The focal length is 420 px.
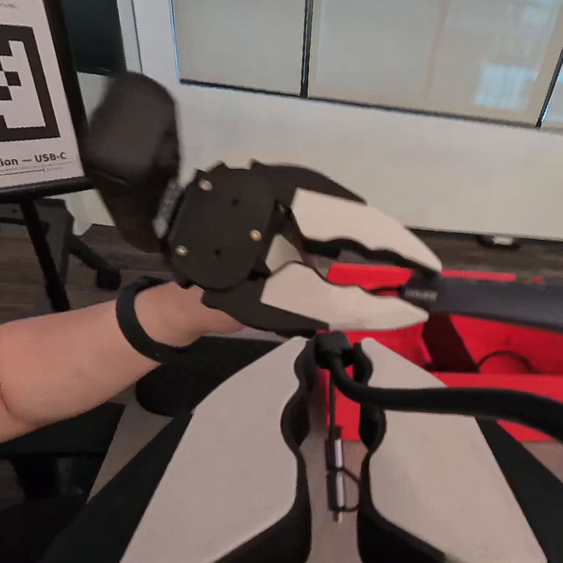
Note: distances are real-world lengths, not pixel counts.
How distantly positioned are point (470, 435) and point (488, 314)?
4.71 inches

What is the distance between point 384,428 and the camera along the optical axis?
8.5 centimetres

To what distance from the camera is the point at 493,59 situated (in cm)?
267.1

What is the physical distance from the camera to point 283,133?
2.79m

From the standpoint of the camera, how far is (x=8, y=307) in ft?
6.35

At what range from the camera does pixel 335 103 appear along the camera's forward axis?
107.69 inches

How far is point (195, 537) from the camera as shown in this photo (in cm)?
6.3

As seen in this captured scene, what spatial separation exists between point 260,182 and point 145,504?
0.668ft

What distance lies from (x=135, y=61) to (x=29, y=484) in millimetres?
2499

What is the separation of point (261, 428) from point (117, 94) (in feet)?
0.47

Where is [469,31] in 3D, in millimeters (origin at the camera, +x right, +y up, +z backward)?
(1121, 1396, -2627)

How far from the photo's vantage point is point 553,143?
2779 millimetres

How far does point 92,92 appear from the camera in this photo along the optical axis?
2.52 m

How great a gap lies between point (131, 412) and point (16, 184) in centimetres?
55.3

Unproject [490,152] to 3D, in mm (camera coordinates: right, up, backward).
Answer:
(1410, 816, -2812)

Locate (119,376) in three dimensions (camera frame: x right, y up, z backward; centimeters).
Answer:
(-13.6, -8.8, -37.3)

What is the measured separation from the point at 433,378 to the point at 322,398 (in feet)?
1.21

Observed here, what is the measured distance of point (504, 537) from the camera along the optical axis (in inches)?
2.22
